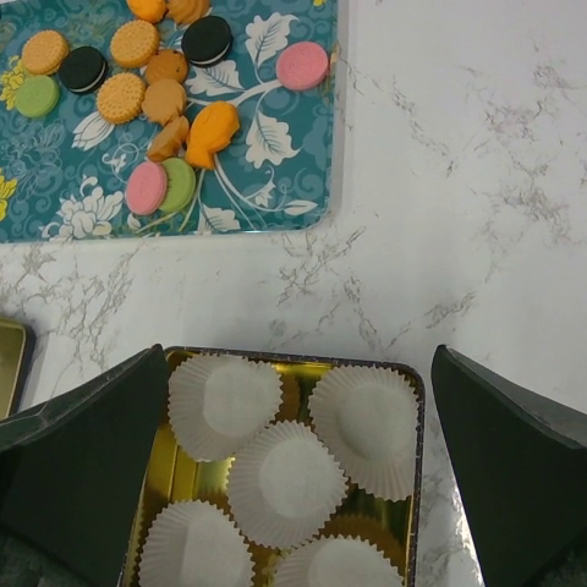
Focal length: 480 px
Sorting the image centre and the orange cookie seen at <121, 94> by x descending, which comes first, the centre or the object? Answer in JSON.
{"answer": "the centre"}
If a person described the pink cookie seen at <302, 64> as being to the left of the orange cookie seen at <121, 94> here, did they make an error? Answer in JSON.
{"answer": "yes"}
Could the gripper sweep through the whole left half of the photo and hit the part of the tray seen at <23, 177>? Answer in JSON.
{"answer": "yes"}
